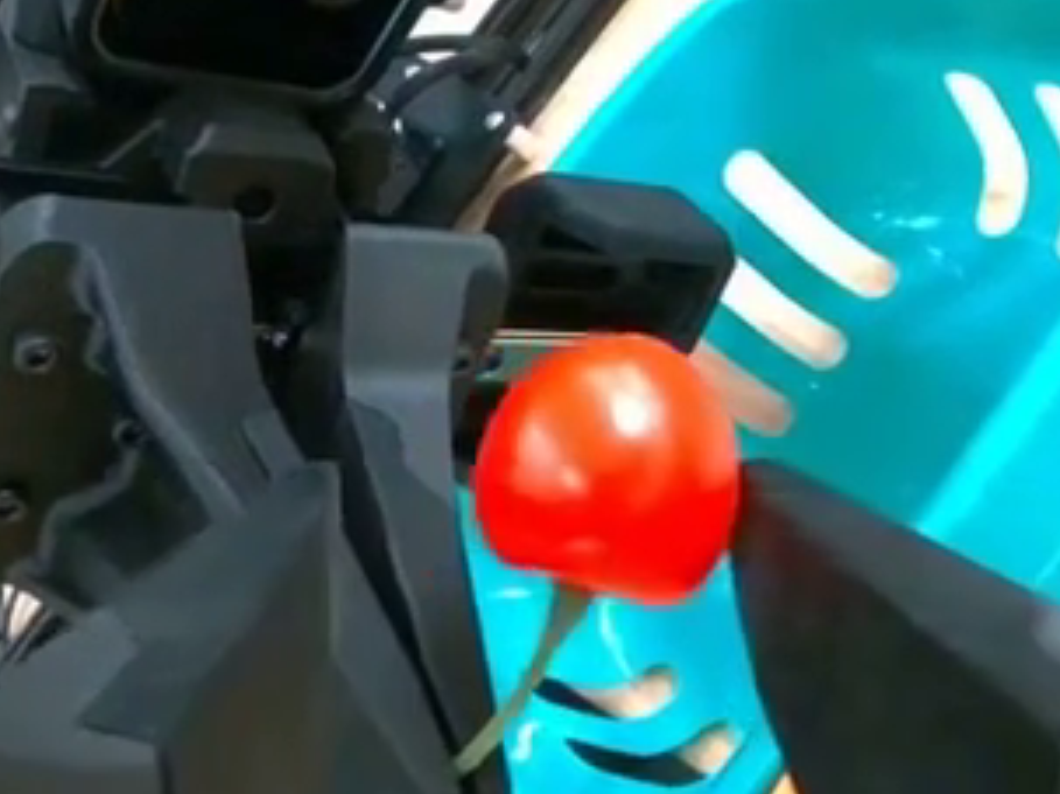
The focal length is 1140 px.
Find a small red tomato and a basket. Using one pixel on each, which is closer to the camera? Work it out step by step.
Small red tomato: at (610, 438), depth ≈ 9.9 cm
Basket: at (984, 134), depth ≈ 31.2 cm
Compare the depths: 9.9 < 31.2
Closer: small red tomato
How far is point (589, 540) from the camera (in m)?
0.10
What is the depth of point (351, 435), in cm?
12.6
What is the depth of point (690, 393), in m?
0.10
